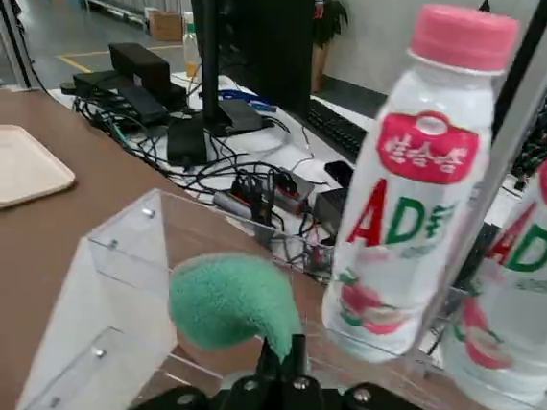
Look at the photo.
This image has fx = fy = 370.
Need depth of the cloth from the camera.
0.146 meters
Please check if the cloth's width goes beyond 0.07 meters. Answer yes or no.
no
